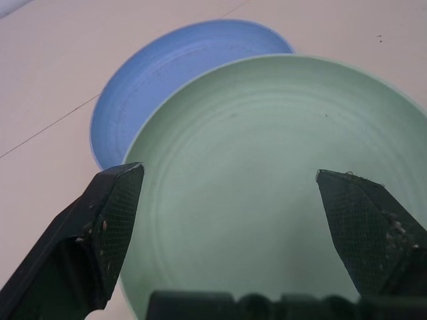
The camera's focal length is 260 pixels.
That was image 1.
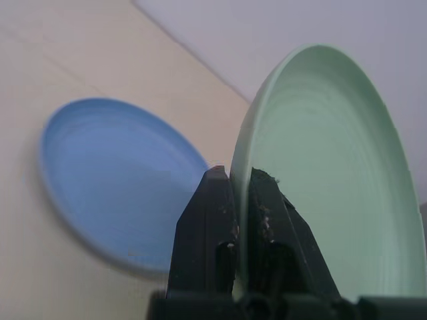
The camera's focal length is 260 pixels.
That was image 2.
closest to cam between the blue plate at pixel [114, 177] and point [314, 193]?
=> Looks like point [314, 193].
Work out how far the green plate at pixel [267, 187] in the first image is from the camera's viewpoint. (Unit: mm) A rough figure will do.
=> Approximately 173 millimetres.
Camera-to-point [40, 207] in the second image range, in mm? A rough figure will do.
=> The camera is 191 millimetres from point [40, 207] in the second image.
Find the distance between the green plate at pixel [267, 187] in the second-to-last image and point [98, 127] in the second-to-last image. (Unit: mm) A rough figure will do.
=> 168 millimetres
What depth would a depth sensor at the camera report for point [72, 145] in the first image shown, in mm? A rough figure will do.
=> The depth is 278 millimetres.
